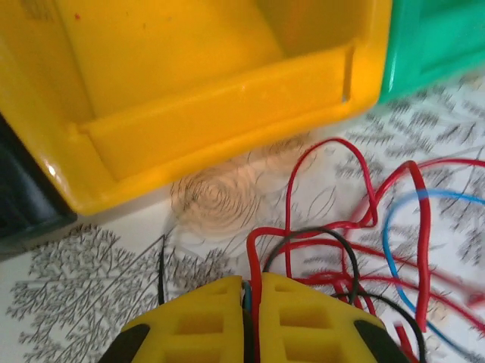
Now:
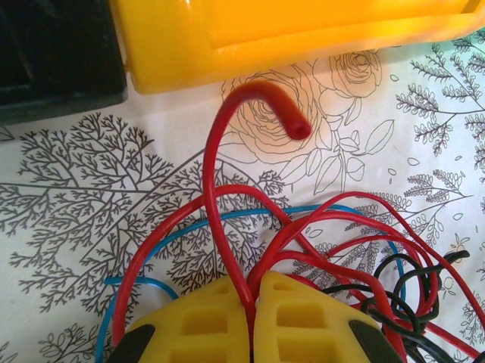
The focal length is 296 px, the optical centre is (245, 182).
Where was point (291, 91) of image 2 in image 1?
[230, 181]
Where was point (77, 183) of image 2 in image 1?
[66, 276]
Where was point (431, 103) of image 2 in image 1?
[376, 163]
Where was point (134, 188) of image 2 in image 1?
[106, 275]
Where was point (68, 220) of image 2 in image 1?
[59, 304]
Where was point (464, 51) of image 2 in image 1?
[403, 111]
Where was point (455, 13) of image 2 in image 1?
[332, 104]
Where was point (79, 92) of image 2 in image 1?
[39, 223]
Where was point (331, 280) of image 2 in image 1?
hidden
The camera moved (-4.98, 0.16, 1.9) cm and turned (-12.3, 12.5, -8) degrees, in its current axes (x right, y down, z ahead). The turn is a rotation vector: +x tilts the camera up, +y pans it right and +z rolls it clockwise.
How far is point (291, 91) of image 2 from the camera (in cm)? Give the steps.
In image 1: (230, 181)
Lens distortion: small
Corrected for the turn = (230, 181) rotated by (12.3, -12.5, 8) degrees = (167, 108)
Disparity in x = 167 - 291 = -124 px
Pixels from centre = 167 - 245 = -78 px
Depth = (focal length × move right - pixels from centre × move ahead) / disparity = (296 × (-4.98) - (-78) × 1.9) / (-124) = (-1474.08 - (-148.2)) / (-124) = -1325.88 / (-124) = 10.7 cm
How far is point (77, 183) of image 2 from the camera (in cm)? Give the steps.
In image 1: (66, 276)
Lens distortion: small
Corrected for the turn = (66, 276) rotated by (12.3, -12.5, 8) degrees = (-37, 186)
Disparity in x = -37 - 77 = -114 px
Pixels from centre = -37 - 245 = -282 px
Depth = (focal length × move right - pixels from centre × move ahead) / disparity = (296 × (-4.98) - (-282) × 1.9) / (-114) = (-1474.08 - (-535.8)) / (-114) = -938.28 / (-114) = 8.2 cm
